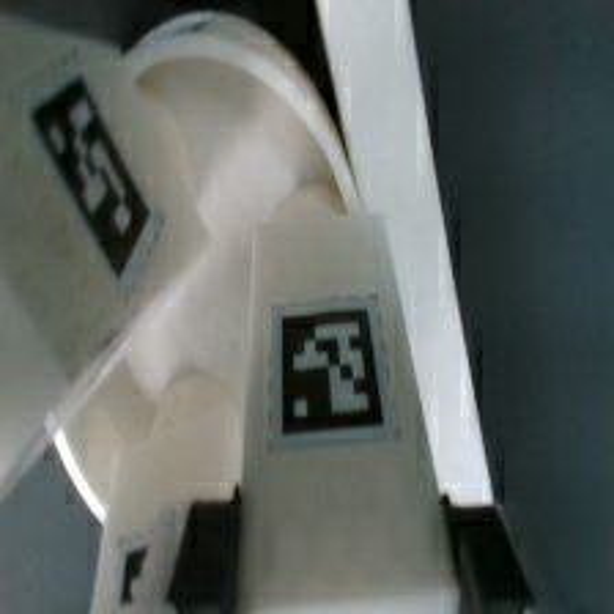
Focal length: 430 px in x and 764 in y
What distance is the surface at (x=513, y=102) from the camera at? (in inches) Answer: 5.9 inches
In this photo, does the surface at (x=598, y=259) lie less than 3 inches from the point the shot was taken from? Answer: no
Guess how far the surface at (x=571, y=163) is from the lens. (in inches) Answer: 6.1 inches
